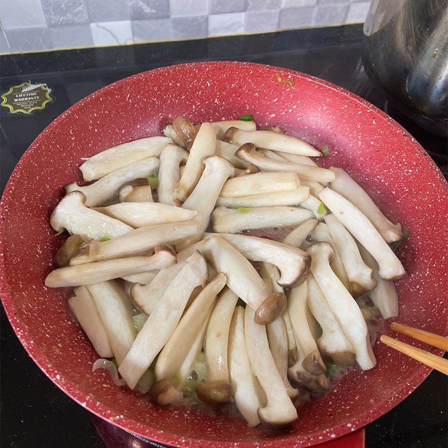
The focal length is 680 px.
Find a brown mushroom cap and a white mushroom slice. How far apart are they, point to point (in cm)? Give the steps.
Brown mushroom cap: pixel (214, 392), depth ≈ 44.3 cm
White mushroom slice: pixel (163, 320), depth ≈ 45.4 cm
Offset across the image ≈ 5.8 cm
Depth offset = 45.4 - 44.3 = 1.1 cm
Distance = √(offset across the image² + depth offset²) = √(5.8² + 1.1²) = 5.9 cm
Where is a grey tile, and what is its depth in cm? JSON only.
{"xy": [29, 40], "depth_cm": 67.3}
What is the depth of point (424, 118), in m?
0.572
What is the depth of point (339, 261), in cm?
51.7
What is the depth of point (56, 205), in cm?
52.6
